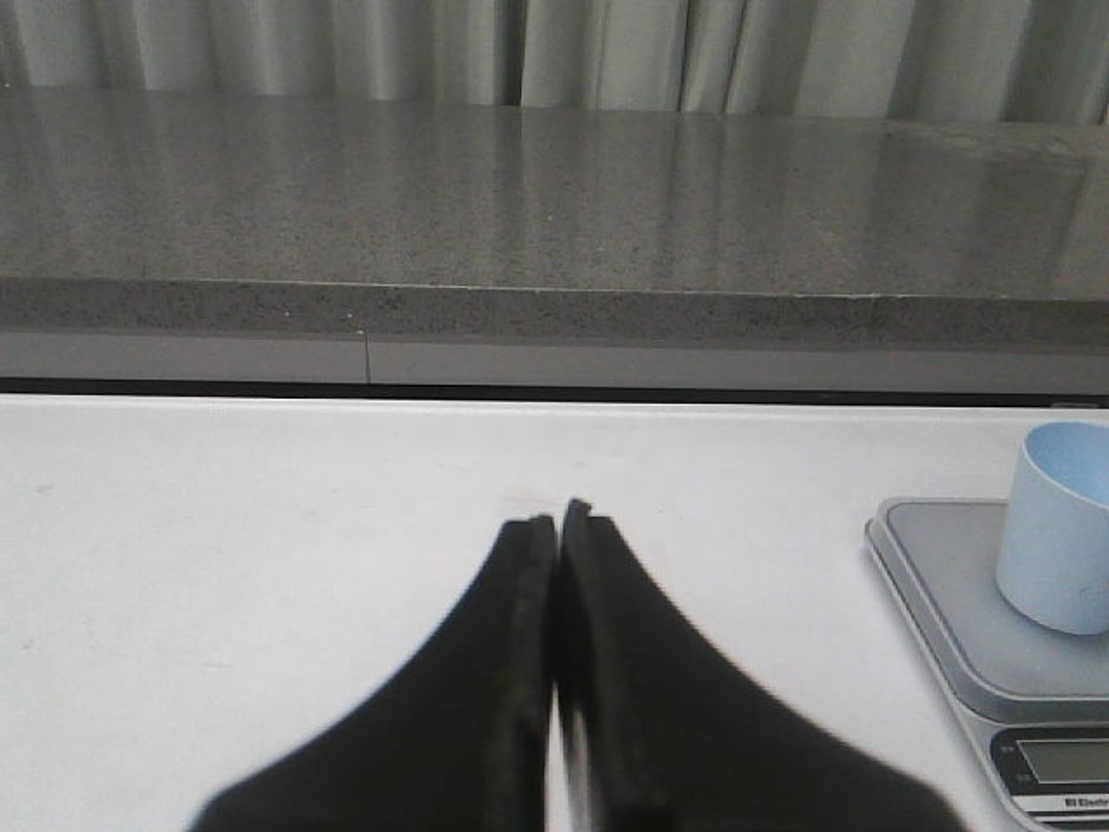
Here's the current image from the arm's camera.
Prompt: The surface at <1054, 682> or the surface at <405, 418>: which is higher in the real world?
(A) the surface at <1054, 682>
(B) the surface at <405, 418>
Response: (A)

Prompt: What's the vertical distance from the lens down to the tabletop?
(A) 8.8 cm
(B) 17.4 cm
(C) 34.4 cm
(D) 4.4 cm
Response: (C)

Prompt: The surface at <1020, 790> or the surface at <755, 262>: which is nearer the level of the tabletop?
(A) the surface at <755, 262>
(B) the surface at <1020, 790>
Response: (B)

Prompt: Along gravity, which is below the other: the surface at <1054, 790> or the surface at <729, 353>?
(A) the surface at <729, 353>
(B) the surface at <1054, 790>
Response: (B)

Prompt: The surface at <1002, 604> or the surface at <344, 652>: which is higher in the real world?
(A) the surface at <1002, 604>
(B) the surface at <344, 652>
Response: (A)

